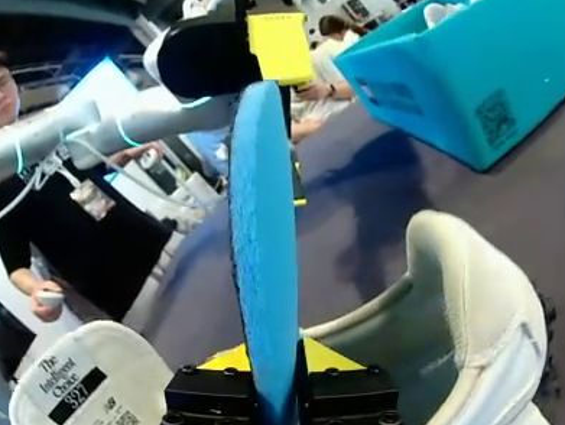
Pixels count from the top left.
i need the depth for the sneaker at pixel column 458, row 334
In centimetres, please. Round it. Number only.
6
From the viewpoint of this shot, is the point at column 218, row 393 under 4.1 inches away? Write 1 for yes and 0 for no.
1
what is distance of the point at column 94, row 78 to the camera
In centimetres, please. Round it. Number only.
152
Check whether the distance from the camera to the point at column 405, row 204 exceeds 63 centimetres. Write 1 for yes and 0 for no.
0
